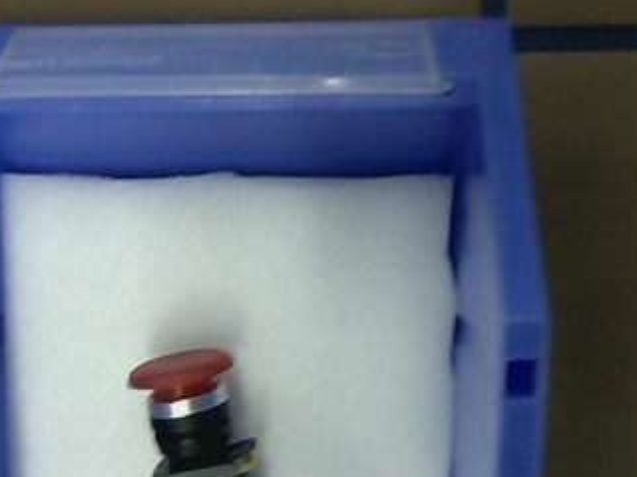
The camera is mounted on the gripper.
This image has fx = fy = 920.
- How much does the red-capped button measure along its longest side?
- 3.6 cm
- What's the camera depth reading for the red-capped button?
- 31.6 cm
